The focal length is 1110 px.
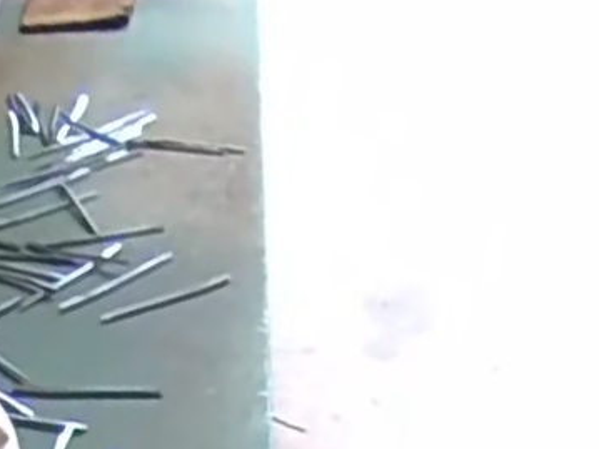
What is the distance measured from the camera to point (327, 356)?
5.987 feet

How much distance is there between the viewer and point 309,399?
1.696 m

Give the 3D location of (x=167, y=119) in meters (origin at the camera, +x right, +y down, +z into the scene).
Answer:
(-0.136, -0.109, 1.154)

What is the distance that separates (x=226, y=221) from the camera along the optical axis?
3.145 ft

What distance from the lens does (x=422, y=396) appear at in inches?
67.71

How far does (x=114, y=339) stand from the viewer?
818 mm

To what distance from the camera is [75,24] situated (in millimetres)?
1383

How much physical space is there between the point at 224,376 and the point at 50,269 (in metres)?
0.204

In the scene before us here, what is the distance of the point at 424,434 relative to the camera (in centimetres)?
166.4

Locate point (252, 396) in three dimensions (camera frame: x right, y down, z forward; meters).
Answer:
(-0.031, 0.116, 0.753)

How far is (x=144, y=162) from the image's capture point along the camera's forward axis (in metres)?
1.064

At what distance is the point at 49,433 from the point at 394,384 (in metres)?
1.053

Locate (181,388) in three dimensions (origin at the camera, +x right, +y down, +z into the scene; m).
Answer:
(-0.081, 0.113, 0.769)

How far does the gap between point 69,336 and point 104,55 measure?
21.94 inches

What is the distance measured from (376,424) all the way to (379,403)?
38mm

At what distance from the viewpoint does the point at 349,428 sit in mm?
1671
